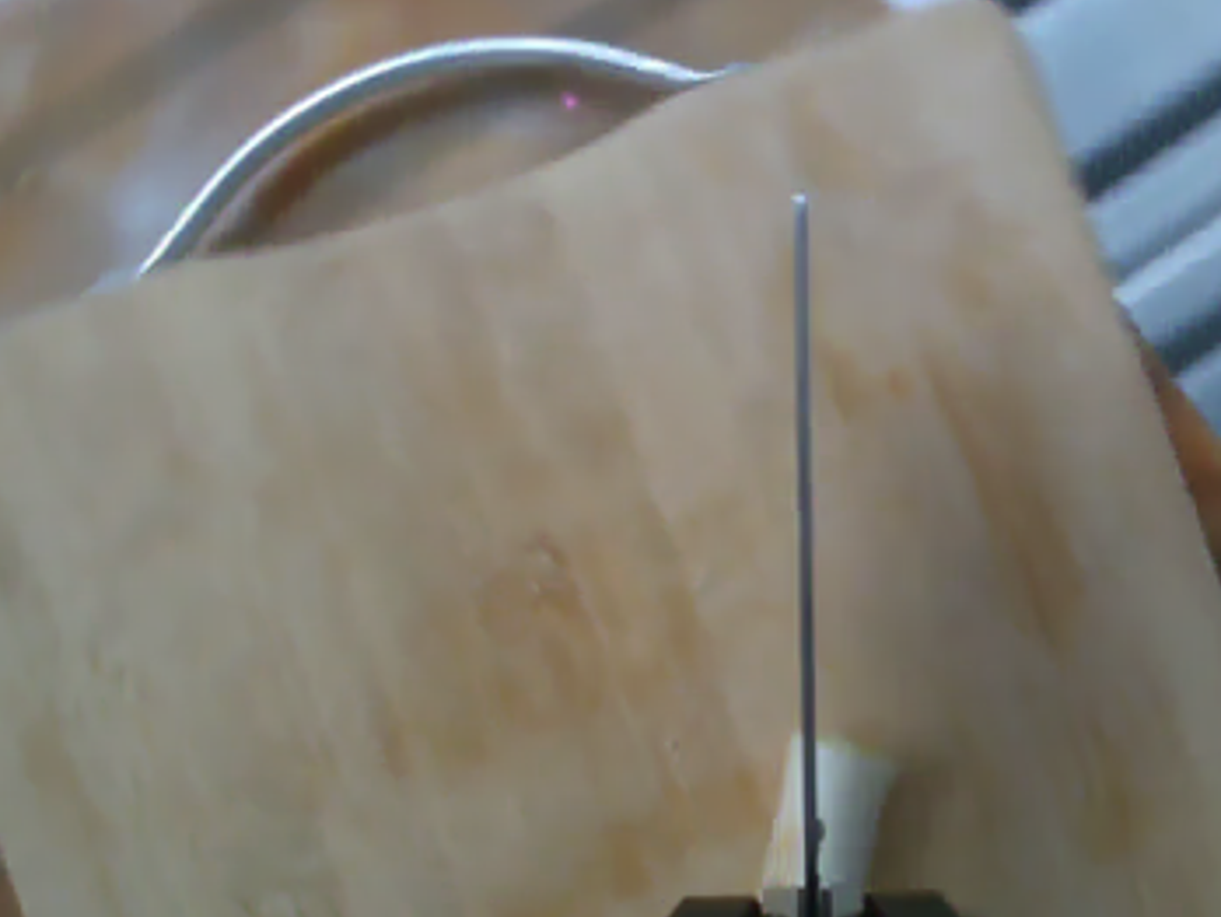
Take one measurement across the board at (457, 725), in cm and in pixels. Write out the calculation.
Physical size ≈ 23.3 cm
Endpoints: (16, 876), (1181, 478)
Size in the image = √((1181 - 16)² + (876 - 478)²) = 1231 px
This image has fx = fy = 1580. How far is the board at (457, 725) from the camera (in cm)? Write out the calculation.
Distance = focal length × physical size / size in the image = 1580 × 23.3 / 1231 = 29.9 cm
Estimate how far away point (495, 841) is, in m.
0.302
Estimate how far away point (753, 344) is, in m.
0.303
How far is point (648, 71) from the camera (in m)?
0.311
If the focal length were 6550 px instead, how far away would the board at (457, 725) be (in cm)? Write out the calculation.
Distance = focal length × physical size / size in the image = 6550 × 23.3 / 1231 = 124.0 cm
